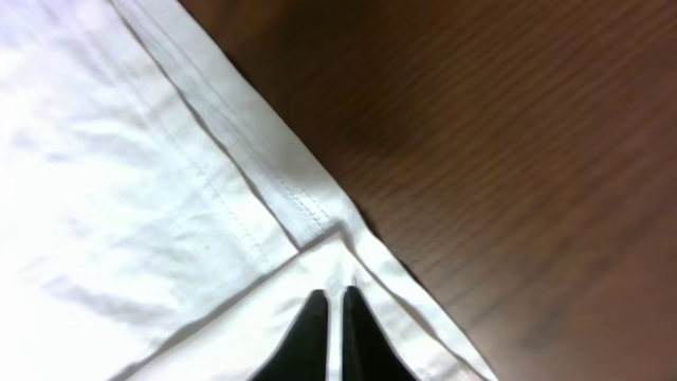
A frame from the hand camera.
Give the depth of the cloth @ (139, 180) relative to the camera. (Unit: inches)
Maybe 6.1 in.

If you stretched a string from the point at (99, 167) straight to the cloth @ (139, 180), how long would it be, in inches?
~0.8 in

From where the camera stands, is the point at (99, 167) or the point at (305, 337) closer?
It's the point at (305, 337).

i need the depth for the point at (109, 210)
(Unit: inches)
Estimated at 6.2 in.

Find the depth of the point at (20, 85). (Unit: inches)
It's 6.0 in away.

What distance separates the point at (109, 210) from the point at (277, 308), in inches?
I'd say 3.5 in.

Tell me the distance between the camera and the point at (277, 308). (Unit: inches)
I'd estimate 6.2 in.

